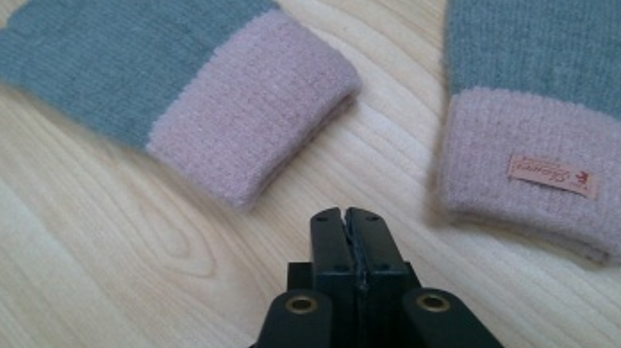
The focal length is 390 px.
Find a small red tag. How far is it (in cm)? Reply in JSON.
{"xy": [546, 172], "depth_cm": 14.5}
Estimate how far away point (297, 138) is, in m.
0.156
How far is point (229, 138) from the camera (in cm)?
15.4
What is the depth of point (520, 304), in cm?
15.1
